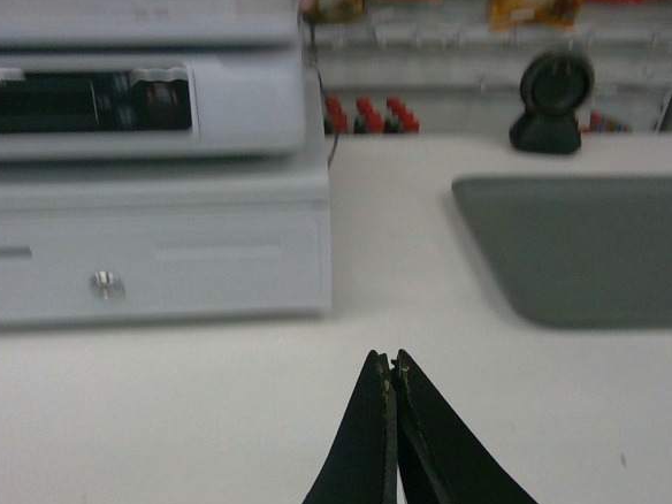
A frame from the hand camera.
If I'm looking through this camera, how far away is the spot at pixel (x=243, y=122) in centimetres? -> 26.8 centimeters
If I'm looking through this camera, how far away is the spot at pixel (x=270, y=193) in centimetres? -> 28.5 centimeters
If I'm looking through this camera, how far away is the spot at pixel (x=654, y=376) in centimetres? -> 29.1 centimeters
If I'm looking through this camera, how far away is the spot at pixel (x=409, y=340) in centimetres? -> 32.2 centimeters
